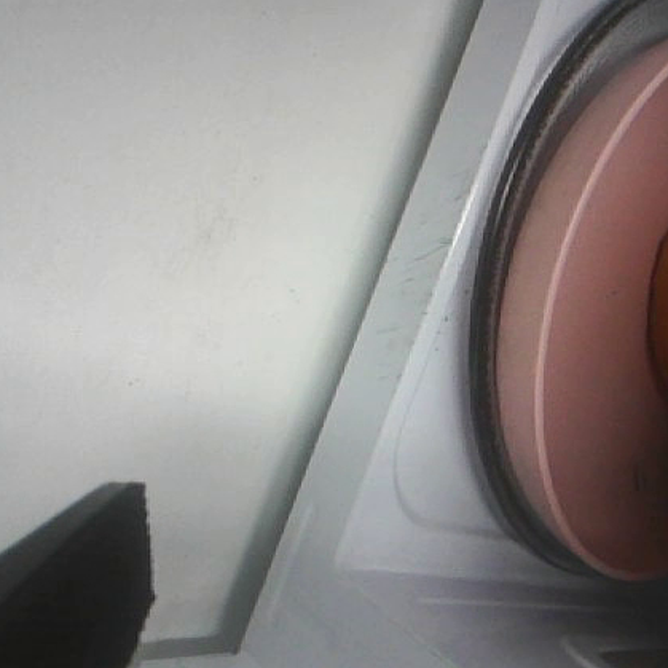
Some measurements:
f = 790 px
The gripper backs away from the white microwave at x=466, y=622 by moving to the left.
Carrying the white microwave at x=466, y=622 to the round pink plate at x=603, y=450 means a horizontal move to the right in the frame.
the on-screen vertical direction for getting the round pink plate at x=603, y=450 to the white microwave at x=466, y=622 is down
